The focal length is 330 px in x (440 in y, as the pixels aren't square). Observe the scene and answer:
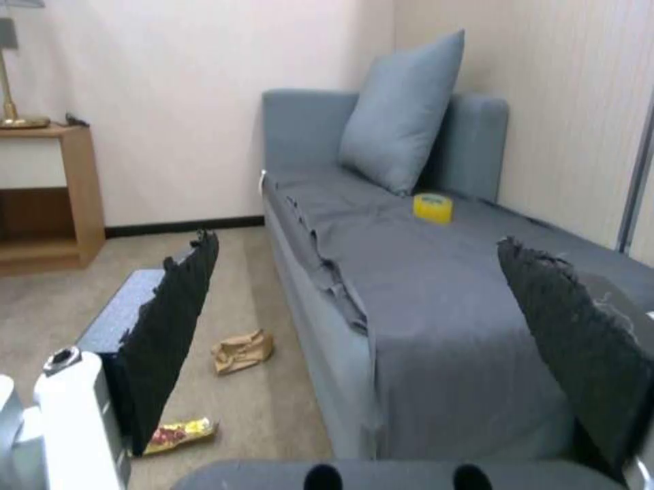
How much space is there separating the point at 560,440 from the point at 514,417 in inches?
6.17

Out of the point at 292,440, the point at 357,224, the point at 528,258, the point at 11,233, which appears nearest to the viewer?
the point at 528,258

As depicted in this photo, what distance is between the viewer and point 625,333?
0.07m

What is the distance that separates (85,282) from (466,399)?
4.752 feet

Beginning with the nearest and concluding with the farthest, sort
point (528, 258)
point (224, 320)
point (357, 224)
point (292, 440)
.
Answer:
1. point (528, 258)
2. point (292, 440)
3. point (357, 224)
4. point (224, 320)

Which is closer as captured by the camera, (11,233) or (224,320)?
(224,320)

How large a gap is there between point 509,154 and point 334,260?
85.2 cm

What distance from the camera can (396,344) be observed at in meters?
0.50

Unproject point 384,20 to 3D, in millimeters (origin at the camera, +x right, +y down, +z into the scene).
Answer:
(327, -960, 1870)

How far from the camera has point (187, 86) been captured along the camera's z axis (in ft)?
5.49

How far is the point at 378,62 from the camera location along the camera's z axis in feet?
5.23

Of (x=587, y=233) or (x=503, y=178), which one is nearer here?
(x=587, y=233)

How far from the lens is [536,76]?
1.06 metres

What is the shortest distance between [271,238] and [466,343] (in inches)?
41.99

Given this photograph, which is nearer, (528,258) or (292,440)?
(528,258)

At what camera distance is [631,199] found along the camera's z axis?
0.82 meters

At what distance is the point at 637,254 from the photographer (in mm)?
816

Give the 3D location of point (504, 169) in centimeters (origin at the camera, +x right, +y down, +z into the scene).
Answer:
(65.7, -21.1, 121.8)

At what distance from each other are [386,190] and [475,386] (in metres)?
0.80

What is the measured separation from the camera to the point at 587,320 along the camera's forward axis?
0.264 ft

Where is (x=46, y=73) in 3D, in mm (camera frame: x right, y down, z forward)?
(-1273, -590, 1498)

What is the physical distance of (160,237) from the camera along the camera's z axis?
1.75 meters

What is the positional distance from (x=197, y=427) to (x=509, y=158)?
3.897 ft
